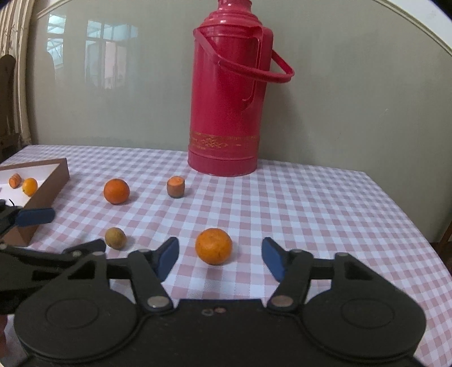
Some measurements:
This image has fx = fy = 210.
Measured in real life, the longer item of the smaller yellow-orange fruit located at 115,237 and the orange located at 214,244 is the orange.
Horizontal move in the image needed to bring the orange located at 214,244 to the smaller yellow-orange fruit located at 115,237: left.
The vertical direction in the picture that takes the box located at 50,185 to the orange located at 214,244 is down.
